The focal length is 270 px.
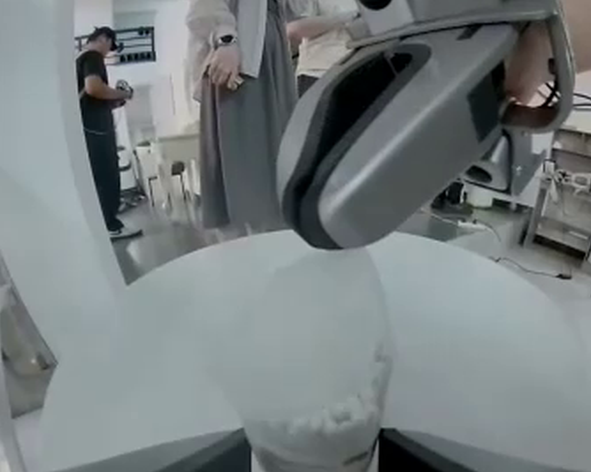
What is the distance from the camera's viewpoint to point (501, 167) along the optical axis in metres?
0.116

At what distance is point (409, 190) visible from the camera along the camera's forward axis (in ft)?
0.243

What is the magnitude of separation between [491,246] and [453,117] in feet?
7.960

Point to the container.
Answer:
(317, 421)

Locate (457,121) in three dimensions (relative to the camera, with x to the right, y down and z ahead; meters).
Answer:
(0.045, -0.035, 0.070)

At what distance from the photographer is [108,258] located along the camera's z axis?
628mm

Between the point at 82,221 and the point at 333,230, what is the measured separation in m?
0.650

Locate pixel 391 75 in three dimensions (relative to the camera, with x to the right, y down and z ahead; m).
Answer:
(0.038, -0.069, 0.105)

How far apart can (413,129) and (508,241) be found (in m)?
2.853

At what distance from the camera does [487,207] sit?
2.507 m

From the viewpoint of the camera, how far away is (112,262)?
649 mm

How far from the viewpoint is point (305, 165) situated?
0.084 m

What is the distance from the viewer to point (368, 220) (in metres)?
0.075

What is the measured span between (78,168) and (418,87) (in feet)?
2.306

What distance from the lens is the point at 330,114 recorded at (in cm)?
9.7
